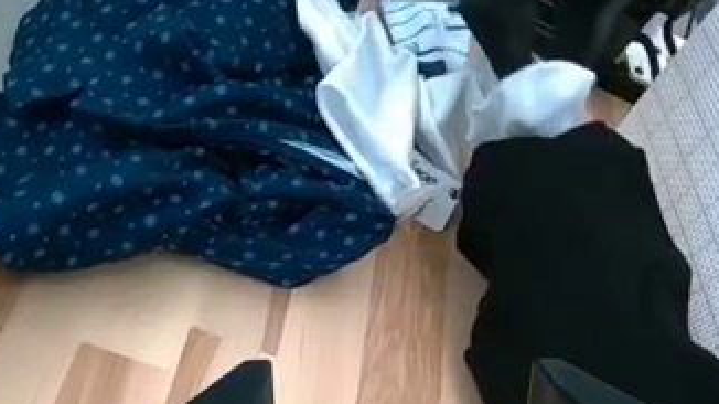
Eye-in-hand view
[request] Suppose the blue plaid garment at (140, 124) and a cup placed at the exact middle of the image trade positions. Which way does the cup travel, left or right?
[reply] left
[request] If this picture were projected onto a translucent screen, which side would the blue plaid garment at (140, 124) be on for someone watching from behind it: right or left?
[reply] right
